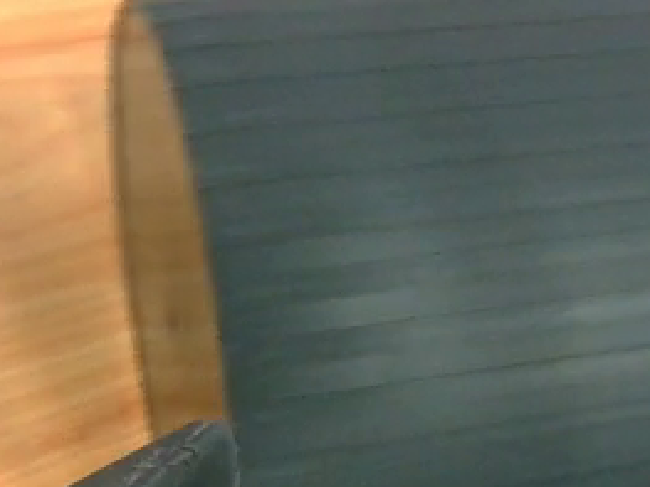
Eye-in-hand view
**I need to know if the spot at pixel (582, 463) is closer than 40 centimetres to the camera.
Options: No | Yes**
Yes

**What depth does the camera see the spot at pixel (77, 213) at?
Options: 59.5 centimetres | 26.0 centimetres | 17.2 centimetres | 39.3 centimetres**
39.3 centimetres

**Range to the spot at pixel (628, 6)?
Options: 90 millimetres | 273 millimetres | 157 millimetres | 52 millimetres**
273 millimetres

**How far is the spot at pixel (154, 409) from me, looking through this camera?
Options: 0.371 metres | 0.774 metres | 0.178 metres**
0.371 metres

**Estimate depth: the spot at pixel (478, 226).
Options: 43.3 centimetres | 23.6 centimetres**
23.6 centimetres

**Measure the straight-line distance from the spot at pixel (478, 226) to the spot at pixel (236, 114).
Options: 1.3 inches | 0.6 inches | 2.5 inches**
2.5 inches

